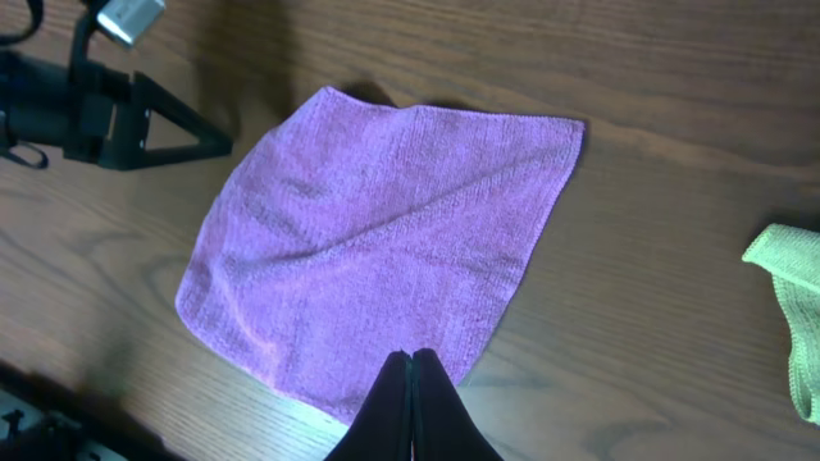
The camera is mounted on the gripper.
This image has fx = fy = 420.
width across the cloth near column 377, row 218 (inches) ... 11
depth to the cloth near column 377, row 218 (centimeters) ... 35
